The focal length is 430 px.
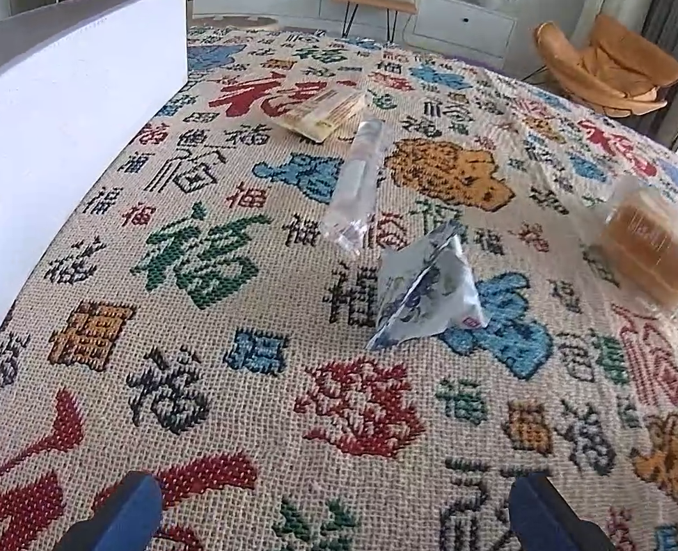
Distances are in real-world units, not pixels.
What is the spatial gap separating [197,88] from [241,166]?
154mm

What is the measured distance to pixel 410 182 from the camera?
0.27 metres

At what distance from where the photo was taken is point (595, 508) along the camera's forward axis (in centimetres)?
13.1

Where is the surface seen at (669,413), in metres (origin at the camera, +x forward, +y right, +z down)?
(0.170, 0.178, 0.063)

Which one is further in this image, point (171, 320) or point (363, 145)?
point (363, 145)

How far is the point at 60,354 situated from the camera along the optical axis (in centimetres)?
15.0

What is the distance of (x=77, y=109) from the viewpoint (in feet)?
0.64

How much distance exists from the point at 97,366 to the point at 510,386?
0.565ft

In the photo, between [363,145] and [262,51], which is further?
[262,51]

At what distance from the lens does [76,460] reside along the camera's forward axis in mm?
121

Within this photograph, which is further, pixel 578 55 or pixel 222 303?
pixel 578 55

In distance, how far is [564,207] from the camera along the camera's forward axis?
11.20 inches

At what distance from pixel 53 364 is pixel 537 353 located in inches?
8.47

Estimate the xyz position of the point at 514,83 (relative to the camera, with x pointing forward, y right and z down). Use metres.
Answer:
(0.506, 0.233, -0.268)

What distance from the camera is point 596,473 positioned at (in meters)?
0.14

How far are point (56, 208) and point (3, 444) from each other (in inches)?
5.02

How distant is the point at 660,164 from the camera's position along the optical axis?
1.480 ft
